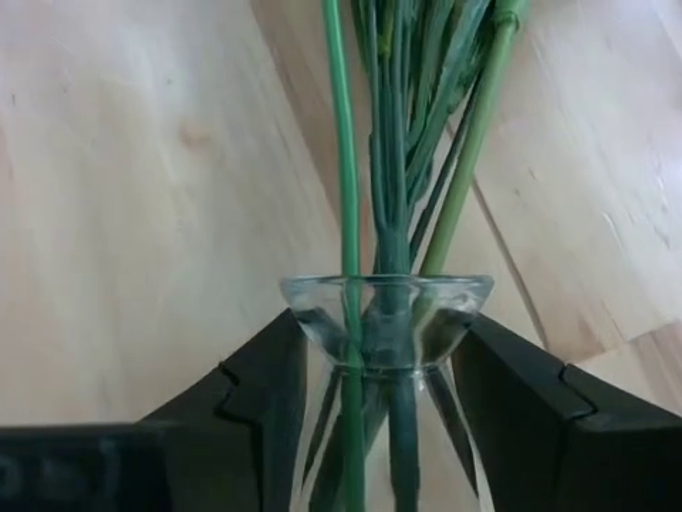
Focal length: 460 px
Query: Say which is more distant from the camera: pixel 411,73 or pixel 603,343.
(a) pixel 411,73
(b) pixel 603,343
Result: b
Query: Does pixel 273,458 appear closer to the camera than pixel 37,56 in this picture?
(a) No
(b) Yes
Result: b
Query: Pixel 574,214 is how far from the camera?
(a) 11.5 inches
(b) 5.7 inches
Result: b
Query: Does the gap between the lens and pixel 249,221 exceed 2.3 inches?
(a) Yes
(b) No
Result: a
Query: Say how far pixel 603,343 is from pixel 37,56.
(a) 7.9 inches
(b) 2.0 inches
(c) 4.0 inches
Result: a
